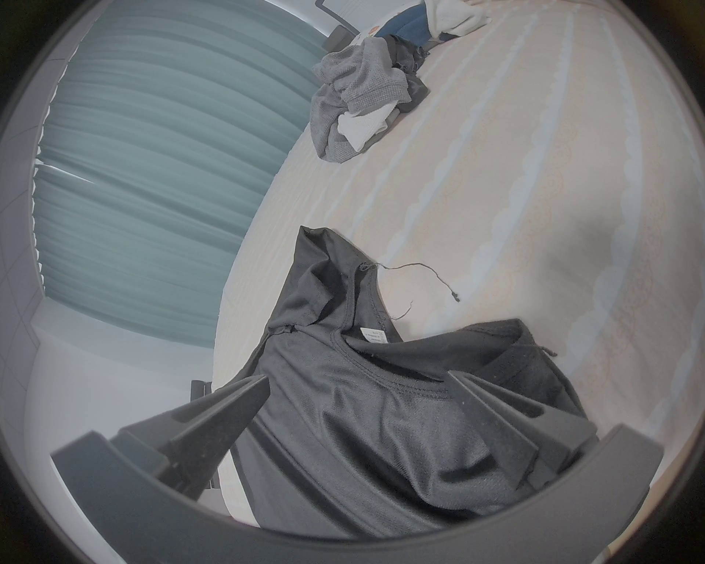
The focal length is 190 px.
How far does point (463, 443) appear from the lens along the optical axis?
3.08 inches

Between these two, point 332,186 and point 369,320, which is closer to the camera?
point 369,320

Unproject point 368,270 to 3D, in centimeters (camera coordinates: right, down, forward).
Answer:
(1.6, -1.1, 18.2)

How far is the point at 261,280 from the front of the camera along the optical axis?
0.467 meters

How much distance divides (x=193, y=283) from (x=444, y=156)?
2.094m

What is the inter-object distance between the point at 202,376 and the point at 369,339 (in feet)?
8.697

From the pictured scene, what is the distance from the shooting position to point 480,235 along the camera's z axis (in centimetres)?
11.5

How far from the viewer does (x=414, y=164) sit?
180 mm

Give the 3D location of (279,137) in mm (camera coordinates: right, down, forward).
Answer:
(-515, -1029, 1098)

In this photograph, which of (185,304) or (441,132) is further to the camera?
(185,304)

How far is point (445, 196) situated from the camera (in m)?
0.143

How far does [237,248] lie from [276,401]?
160.0 centimetres

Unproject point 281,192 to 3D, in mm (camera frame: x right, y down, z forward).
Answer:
(-271, -343, 663)

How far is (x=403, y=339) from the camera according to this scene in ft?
0.454

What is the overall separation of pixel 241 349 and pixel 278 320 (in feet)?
1.070

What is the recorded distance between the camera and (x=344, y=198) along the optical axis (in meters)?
0.265

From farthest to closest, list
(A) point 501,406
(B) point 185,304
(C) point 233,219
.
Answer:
(B) point 185,304, (C) point 233,219, (A) point 501,406

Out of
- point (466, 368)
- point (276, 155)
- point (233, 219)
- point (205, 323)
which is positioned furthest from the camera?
point (205, 323)

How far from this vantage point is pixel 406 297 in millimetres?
147

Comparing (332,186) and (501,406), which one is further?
(332,186)

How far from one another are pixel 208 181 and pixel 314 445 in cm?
163.8

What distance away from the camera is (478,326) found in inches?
3.84

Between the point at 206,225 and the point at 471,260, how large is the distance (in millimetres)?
1753
